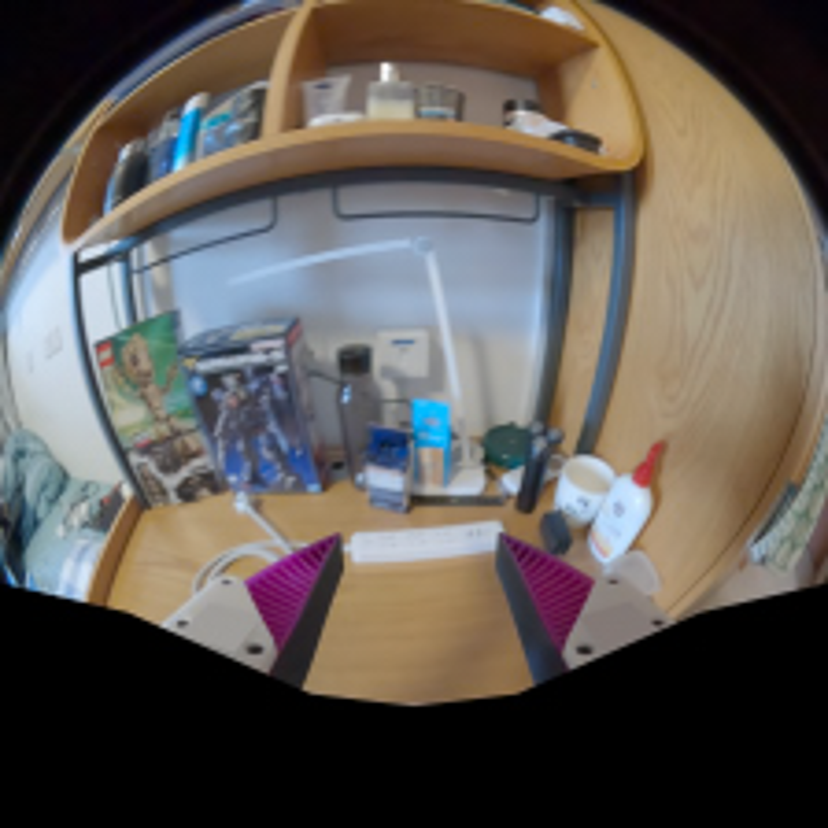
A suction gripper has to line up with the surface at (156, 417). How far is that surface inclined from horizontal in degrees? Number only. 84
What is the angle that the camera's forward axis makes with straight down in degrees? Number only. 59
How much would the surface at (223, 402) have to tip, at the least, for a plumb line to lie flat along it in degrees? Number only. 3
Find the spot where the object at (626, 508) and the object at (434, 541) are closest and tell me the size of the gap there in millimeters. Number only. 140
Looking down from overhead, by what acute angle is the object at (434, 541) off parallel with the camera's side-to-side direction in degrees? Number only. 4
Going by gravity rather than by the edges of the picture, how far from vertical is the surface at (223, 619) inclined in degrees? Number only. 60
